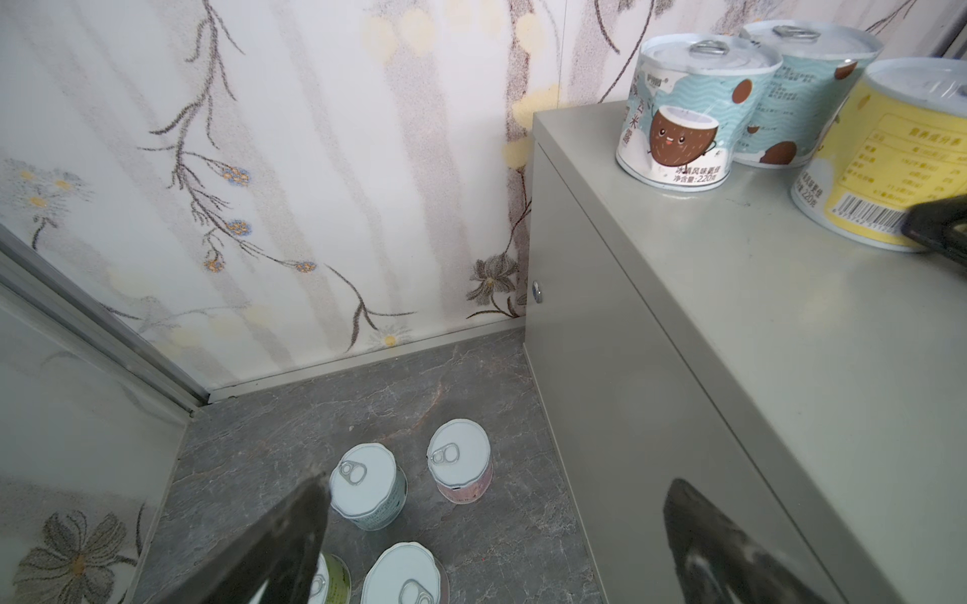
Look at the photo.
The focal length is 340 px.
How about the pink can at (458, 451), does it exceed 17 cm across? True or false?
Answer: false
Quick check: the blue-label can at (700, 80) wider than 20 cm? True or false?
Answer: false
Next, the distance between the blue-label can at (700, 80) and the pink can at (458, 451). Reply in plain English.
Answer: About 38.5 cm apart.
